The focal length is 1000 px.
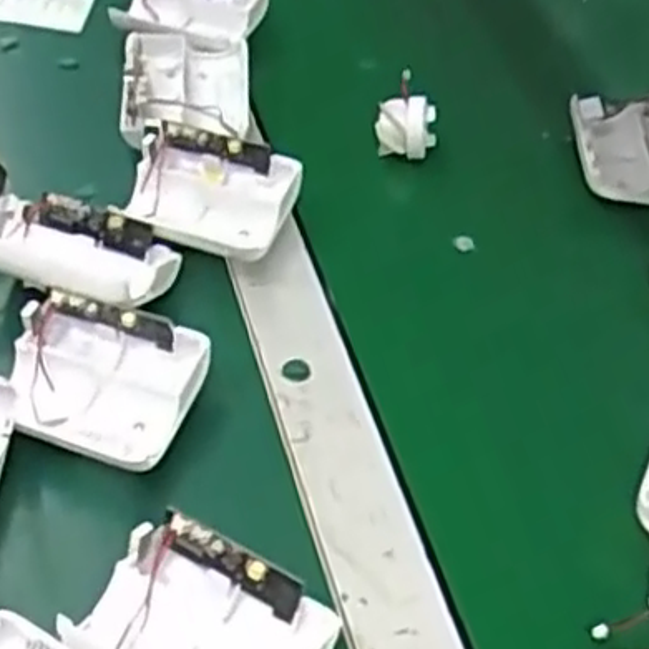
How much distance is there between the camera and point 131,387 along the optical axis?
1.408ft

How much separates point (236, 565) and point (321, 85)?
0.330 metres

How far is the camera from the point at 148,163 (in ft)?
1.647

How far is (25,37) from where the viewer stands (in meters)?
0.595

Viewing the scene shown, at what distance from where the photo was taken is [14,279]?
17.94 inches

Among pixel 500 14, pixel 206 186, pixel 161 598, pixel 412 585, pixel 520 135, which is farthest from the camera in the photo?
pixel 500 14

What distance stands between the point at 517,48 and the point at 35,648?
0.484m

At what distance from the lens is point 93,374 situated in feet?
1.399

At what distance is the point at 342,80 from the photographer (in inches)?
24.50

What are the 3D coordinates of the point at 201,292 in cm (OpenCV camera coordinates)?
(-6.0, -1.6, 48.2)

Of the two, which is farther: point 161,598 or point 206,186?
point 206,186

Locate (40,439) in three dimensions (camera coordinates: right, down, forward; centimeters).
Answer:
(-11.6, 4.7, 40.6)

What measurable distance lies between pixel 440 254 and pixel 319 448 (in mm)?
147

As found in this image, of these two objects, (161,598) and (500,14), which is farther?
(500,14)

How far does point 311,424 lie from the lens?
447mm

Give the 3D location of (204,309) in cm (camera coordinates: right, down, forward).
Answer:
(-5.7, -0.7, 47.6)

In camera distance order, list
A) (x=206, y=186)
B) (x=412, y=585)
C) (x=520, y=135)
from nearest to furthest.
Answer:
(x=412, y=585), (x=206, y=186), (x=520, y=135)

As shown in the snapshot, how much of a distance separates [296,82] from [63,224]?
0.196 metres

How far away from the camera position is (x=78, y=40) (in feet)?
1.969

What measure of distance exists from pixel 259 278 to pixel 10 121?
20.6 cm

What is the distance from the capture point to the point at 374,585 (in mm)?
401

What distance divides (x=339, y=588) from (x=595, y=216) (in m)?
0.268
